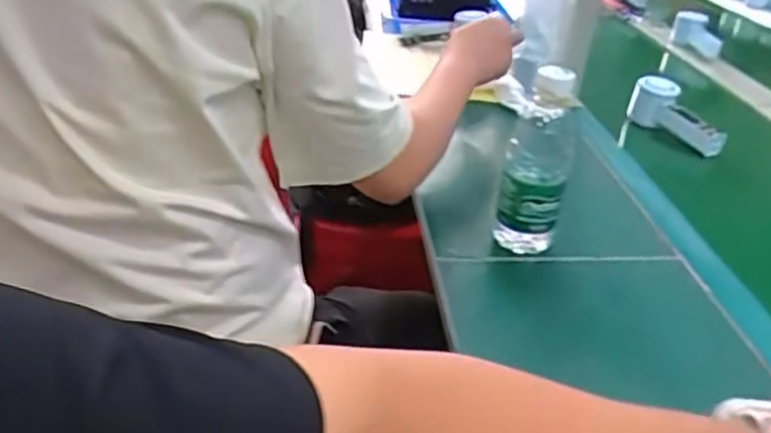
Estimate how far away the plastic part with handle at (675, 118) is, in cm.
97.6
